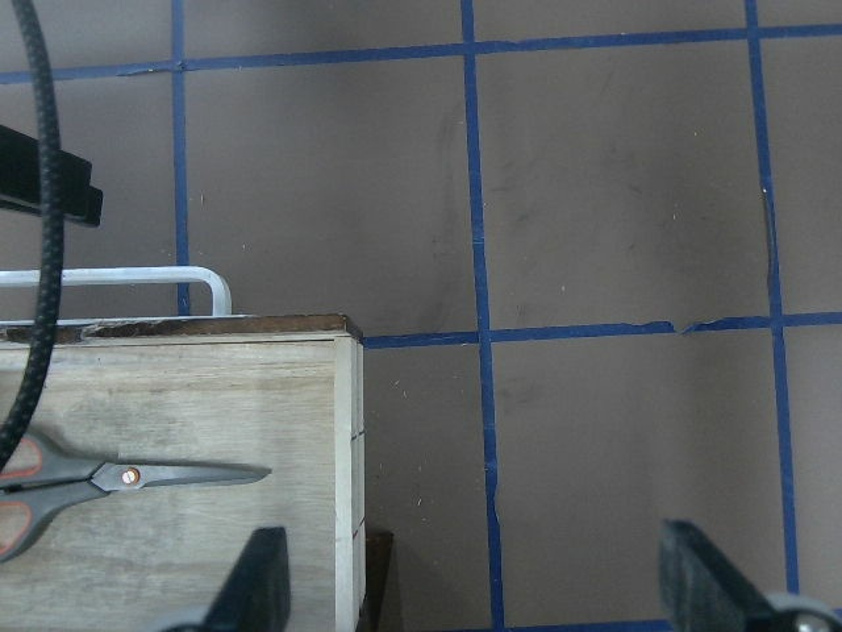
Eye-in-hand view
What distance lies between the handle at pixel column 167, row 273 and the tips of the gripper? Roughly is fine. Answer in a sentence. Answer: The Euclidean distance from the gripper fingertips to the handle at pixel column 167, row 273 is 27 centimetres.
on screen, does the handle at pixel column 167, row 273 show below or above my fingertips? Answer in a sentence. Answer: The handle at pixel column 167, row 273 appears above the fingertips in the shot.
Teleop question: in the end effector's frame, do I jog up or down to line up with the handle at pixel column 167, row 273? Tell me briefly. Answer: Shift up.
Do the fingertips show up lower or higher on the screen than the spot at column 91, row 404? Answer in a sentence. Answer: The fingertips are lower in the photo.
